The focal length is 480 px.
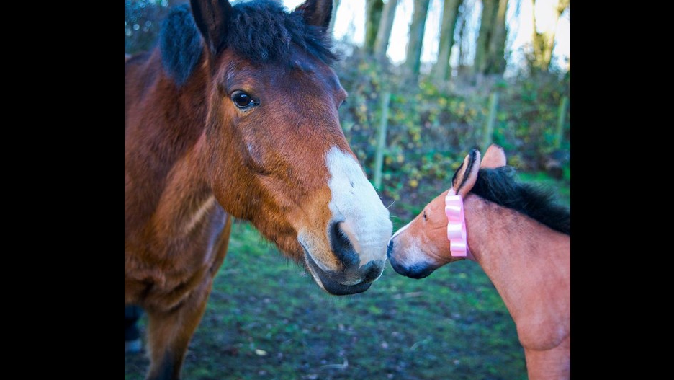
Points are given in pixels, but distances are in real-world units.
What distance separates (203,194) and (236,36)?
79cm

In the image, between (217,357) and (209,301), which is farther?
(209,301)

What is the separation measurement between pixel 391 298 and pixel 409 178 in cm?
284

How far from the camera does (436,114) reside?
836 centimetres

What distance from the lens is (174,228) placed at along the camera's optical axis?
95.9 inches

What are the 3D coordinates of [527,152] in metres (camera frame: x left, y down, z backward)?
(-3.70, -0.73, -9.30)

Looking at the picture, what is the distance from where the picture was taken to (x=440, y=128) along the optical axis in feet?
27.5

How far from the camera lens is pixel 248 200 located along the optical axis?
196 cm

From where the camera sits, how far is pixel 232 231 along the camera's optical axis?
627cm

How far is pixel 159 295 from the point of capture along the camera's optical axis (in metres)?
2.65

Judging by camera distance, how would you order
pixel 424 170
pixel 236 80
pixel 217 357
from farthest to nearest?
pixel 424 170
pixel 217 357
pixel 236 80

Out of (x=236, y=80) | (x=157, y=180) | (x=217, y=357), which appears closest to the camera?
(x=236, y=80)

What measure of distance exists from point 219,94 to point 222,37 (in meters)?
0.24

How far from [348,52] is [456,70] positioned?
3.27 m

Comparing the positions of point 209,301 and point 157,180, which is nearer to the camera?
point 157,180

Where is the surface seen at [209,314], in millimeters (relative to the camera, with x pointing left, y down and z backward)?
(1191, 1167, -4584)

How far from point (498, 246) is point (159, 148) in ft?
5.48

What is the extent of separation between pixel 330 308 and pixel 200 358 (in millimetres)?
1382

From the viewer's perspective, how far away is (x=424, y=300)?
5072 mm

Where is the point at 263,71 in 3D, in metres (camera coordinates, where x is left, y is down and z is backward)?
(0.29, -0.46, -1.88)

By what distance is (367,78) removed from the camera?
26.8 ft

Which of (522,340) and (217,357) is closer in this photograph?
(522,340)

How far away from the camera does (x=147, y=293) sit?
8.61ft
